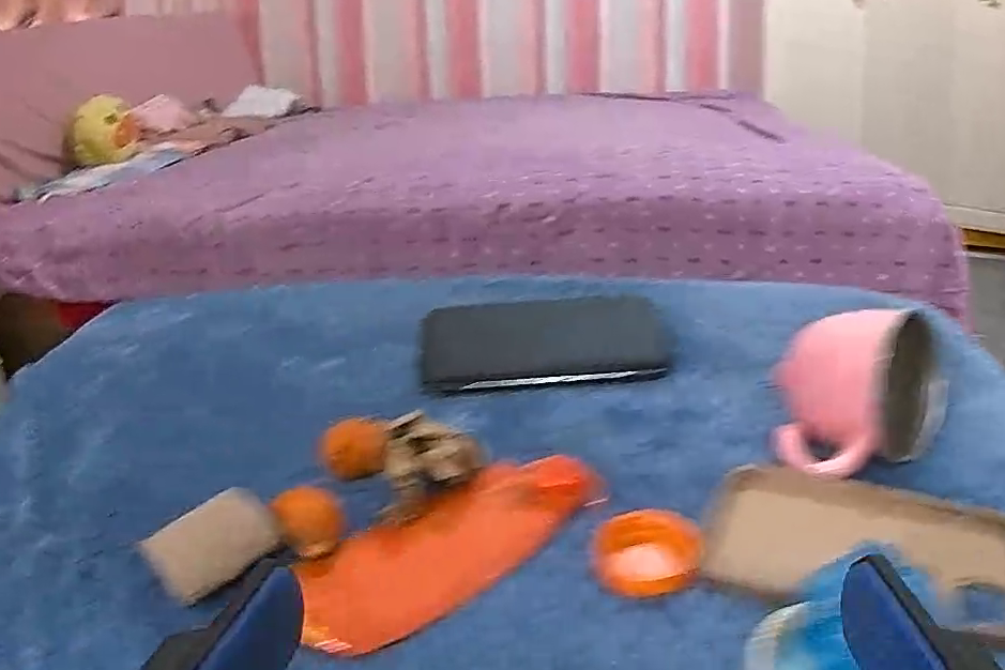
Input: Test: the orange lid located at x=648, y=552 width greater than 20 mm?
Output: yes
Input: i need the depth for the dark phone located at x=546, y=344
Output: roughly 40.4 cm
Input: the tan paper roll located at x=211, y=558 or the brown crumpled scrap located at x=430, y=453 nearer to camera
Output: the tan paper roll
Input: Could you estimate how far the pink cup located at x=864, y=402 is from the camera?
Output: roughly 29.0 cm
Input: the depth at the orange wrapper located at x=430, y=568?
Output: roughly 26.3 cm
